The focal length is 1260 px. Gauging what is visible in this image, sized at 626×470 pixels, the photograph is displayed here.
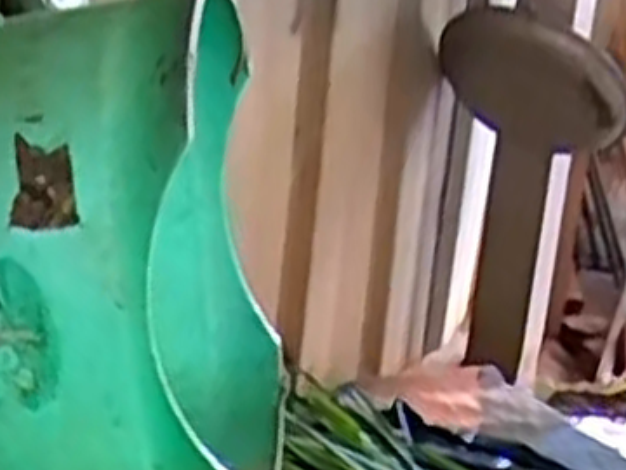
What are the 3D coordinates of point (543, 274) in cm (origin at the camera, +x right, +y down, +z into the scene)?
(30.9, 5.2, 168.0)

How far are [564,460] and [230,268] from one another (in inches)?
16.24

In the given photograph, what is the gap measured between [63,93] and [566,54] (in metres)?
0.925

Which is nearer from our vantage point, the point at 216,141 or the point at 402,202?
the point at 216,141

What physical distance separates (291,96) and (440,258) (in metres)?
0.538

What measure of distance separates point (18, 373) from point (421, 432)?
0.552m

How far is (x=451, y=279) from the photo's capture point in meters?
1.788

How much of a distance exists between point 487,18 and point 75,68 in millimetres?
939

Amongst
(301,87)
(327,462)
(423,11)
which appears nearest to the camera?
(327,462)

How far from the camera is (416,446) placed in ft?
3.647

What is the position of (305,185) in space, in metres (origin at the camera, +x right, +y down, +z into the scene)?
(-0.008, -0.053, 1.338)

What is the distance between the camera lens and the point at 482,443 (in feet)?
3.684

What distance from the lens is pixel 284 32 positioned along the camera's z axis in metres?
1.222

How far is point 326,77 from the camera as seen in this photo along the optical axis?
1.319 meters

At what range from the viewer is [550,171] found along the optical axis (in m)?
1.613

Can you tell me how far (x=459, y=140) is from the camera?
1647 mm

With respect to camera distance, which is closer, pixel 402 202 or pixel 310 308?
pixel 310 308

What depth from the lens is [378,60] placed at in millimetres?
1416

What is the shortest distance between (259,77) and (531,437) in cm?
42.6

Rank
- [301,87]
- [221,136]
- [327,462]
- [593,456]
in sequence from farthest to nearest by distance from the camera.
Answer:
1. [301,87]
2. [593,456]
3. [327,462]
4. [221,136]

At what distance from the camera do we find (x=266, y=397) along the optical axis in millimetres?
838

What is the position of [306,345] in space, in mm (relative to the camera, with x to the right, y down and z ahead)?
(-7, 122, 1395)
